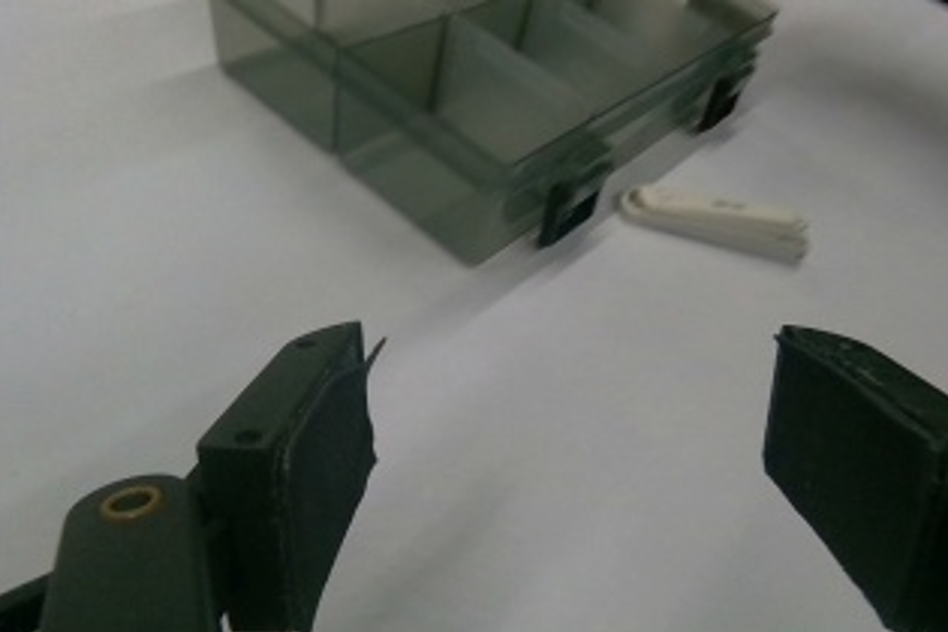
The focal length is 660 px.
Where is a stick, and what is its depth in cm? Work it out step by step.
Pixel: (714, 221)
Edge pixels: (622, 195), (809, 242)
Size in the image = √((809 - 622)² + (242 - 195)²) = 193 px
Physical size ≈ 7.2 cm
Depth = focal length × physical size / size in the image = 660 × 7.2 / 193 = 24.6 cm
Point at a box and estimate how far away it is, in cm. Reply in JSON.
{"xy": [467, 103], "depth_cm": 23.0}
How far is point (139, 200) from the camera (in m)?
0.192
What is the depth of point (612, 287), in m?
0.219
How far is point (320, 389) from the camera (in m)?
0.083
